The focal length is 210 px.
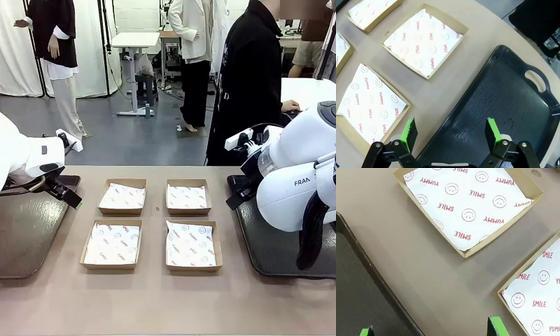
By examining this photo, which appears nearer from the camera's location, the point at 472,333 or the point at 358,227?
the point at 472,333

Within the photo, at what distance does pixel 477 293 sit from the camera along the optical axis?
24.1cm

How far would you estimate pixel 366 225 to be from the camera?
0.26 metres

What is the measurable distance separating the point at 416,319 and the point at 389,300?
40 millimetres

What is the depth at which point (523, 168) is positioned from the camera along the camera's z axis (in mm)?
271

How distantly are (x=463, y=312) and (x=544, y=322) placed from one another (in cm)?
10.4

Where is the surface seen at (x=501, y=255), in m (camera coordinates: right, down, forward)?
(0.066, 0.004, 0.248)

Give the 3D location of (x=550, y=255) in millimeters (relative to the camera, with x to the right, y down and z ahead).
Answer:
(132, 3, 243)

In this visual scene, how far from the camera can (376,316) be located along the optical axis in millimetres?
234

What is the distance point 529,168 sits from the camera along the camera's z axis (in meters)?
0.27

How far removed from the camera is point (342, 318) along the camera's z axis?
0.772 feet

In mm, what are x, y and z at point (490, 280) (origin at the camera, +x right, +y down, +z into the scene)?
(50, 33, 243)

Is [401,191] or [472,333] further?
[401,191]

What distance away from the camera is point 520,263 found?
0.806 feet

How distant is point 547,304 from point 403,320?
178mm

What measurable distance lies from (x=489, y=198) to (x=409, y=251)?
12.2cm

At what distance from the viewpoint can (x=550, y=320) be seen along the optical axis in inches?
9.01

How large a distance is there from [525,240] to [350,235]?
0.23m

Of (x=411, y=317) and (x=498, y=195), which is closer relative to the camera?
(x=411, y=317)

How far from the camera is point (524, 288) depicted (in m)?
0.24

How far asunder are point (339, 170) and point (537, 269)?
1.074 ft
